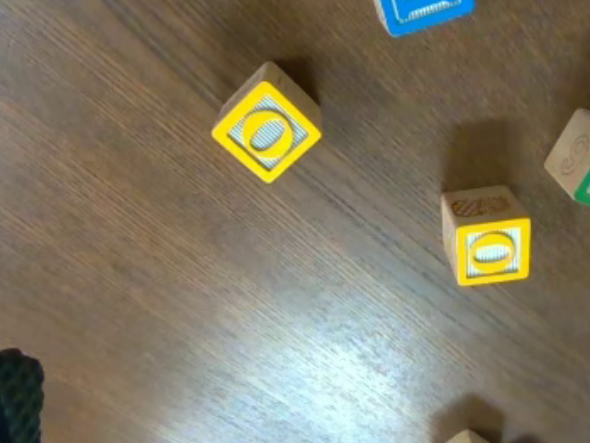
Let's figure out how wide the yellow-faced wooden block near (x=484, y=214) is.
0.034 m

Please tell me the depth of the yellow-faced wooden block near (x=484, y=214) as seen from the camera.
0.229 m

